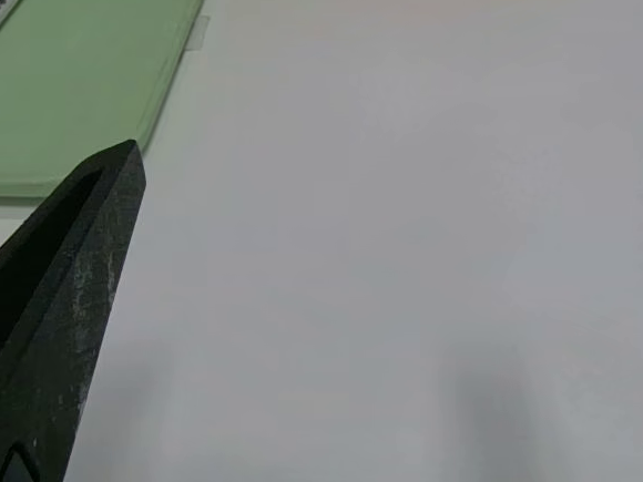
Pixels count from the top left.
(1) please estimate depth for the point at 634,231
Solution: About 9.7 inches from the camera.
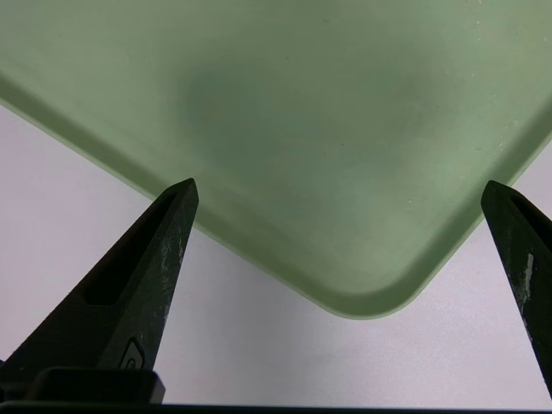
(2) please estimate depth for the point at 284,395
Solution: About 8.8 inches from the camera.
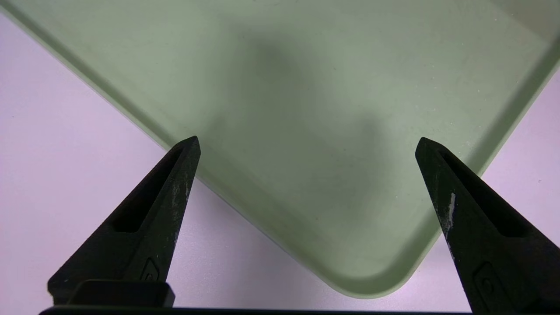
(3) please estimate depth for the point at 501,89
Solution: About 7.7 inches from the camera.
